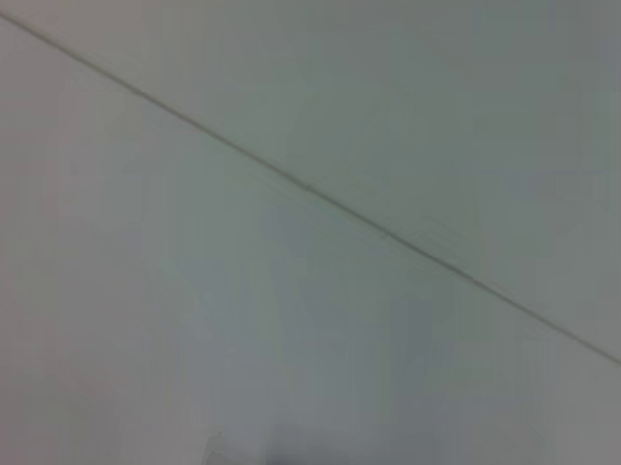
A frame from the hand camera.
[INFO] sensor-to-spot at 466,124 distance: 43 cm
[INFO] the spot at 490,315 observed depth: 37 cm
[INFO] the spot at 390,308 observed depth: 33 cm
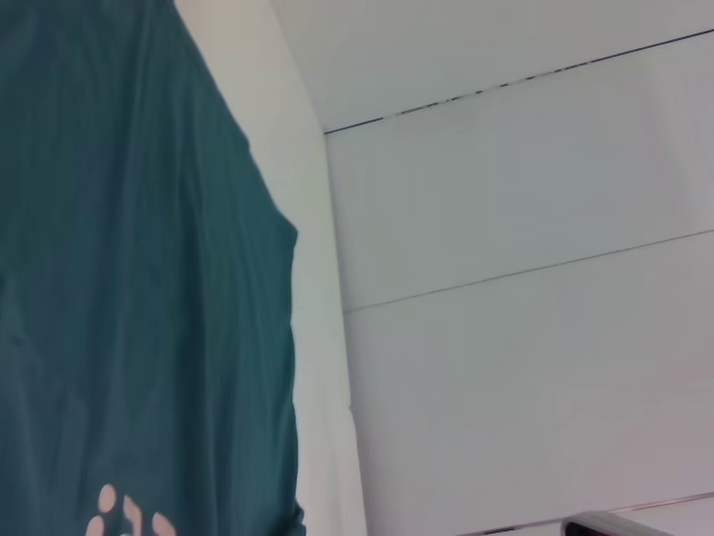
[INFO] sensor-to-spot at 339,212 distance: 124 cm
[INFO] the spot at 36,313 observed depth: 33 cm
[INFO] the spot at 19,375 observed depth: 29 cm
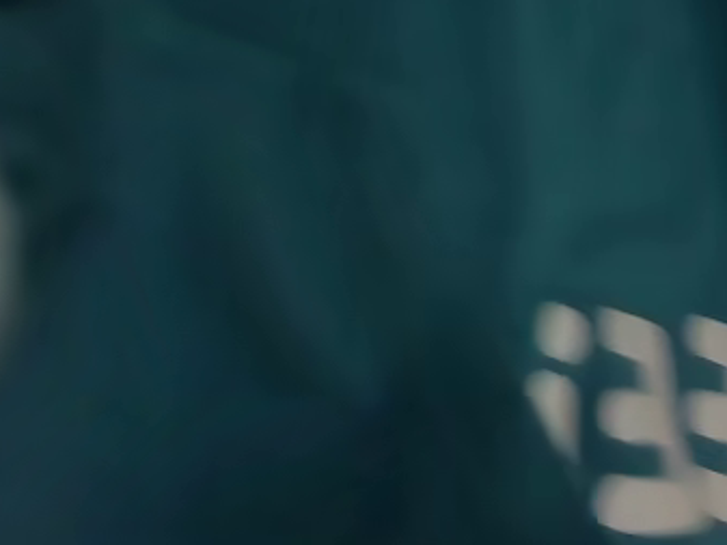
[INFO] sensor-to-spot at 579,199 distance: 33 cm
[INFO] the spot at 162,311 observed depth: 24 cm
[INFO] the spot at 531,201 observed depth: 32 cm
